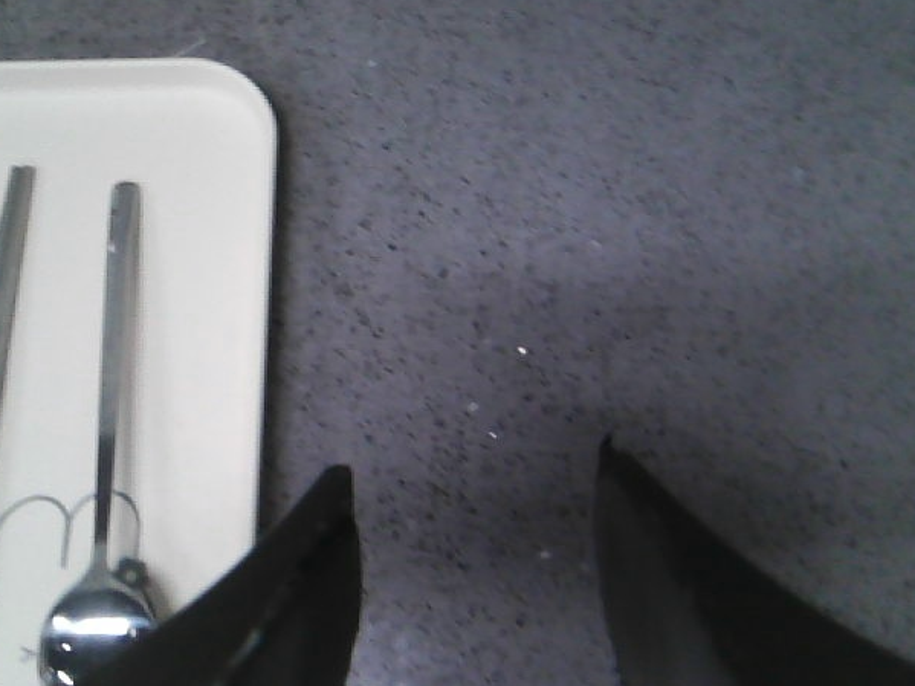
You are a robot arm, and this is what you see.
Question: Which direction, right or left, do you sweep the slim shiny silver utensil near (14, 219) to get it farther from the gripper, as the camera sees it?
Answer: Left.

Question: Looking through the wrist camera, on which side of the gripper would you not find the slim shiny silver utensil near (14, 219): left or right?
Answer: Right.

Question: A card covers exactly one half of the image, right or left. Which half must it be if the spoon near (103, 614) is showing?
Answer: Right.

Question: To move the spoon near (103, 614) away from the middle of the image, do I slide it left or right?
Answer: Left.

